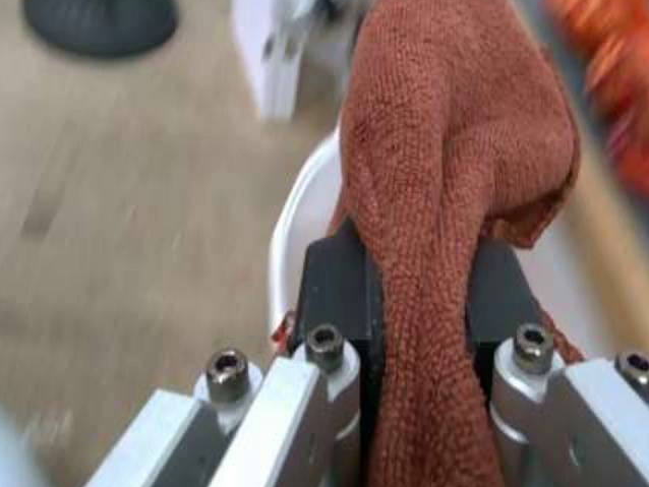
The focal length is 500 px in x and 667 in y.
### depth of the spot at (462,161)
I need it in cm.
12.1 cm

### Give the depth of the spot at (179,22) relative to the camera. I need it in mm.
1550 mm

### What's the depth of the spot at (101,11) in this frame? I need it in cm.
146.7 cm

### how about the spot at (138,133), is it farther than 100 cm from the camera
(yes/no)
yes

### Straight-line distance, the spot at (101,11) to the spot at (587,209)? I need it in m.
1.559 m

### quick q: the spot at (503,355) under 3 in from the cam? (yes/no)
no

